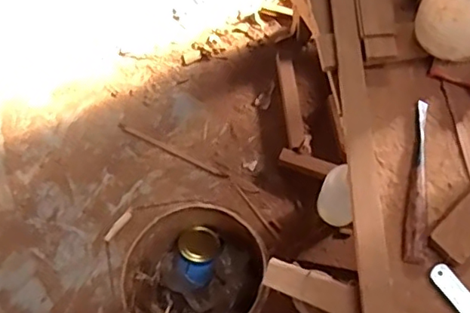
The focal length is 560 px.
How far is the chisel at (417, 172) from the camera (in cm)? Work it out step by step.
Edges: (425, 101), (412, 263)
Physical span ≈ 16.8 cm
Span in pixels = √((425 − 412)² + (263 − 101)²) = 163 px
Depth = focal length × physical span / span in pixels = 560 × 16.8 / 163 = 57.7 cm
